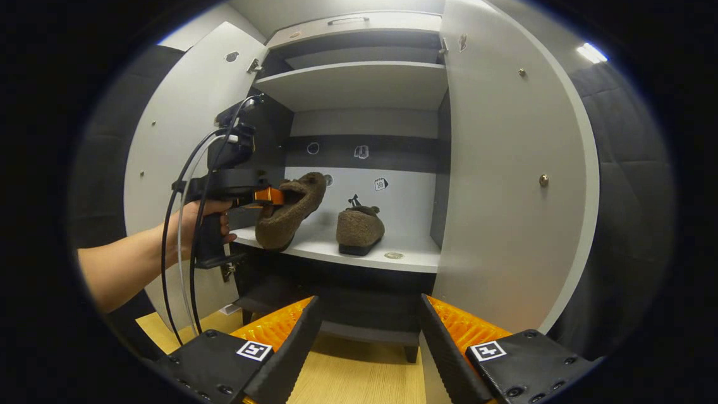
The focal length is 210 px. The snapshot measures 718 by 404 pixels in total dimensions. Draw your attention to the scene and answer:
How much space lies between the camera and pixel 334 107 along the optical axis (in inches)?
23.58

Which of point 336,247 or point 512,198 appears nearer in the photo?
point 512,198

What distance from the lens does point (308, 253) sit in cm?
34.7

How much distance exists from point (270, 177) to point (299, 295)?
39.9 centimetres

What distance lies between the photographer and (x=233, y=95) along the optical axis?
1.110 ft

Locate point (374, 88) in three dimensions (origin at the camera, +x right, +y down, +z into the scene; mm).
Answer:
(35, -345, 460)

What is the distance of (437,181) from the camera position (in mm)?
535

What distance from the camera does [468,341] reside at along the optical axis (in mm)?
65

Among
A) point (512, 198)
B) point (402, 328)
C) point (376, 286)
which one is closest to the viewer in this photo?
point (512, 198)

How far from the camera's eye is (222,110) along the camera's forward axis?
12.72 inches

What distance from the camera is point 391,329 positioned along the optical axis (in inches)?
13.37

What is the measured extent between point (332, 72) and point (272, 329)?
0.522 metres

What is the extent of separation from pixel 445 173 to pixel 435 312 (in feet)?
1.357

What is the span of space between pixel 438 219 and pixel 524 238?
0.402m

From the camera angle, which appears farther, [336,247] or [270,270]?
[270,270]

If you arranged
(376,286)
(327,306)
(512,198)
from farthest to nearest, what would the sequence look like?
(376,286)
(327,306)
(512,198)

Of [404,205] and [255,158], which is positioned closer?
[255,158]

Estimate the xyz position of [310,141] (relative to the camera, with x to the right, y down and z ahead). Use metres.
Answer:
(-0.164, -0.231, 0.641)

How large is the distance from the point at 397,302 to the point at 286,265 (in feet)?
1.287

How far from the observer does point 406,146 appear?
0.582 metres

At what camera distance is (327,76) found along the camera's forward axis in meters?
0.402

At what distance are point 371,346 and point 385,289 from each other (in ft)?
0.641

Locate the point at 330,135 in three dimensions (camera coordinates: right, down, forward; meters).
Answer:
(-0.094, -0.248, 0.626)
